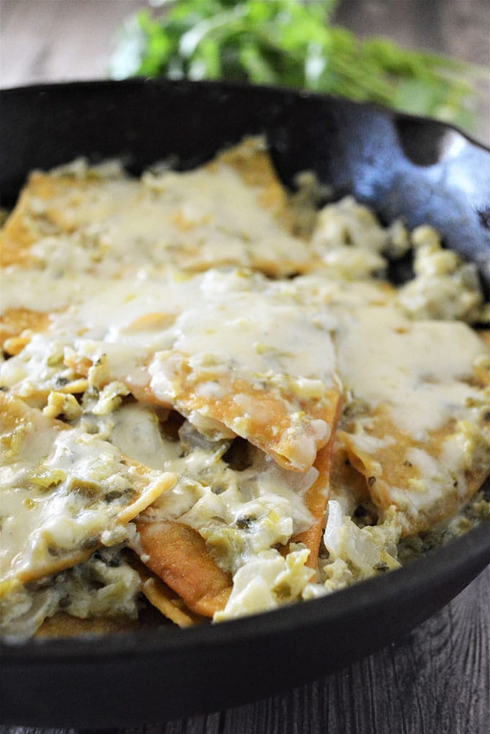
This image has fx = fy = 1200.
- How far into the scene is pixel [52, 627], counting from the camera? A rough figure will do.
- It's 0.34 m away.
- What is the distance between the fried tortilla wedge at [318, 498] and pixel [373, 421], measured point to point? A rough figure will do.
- The distance is about 0.04 m.
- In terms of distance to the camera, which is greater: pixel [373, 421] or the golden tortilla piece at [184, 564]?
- It's pixel [373, 421].
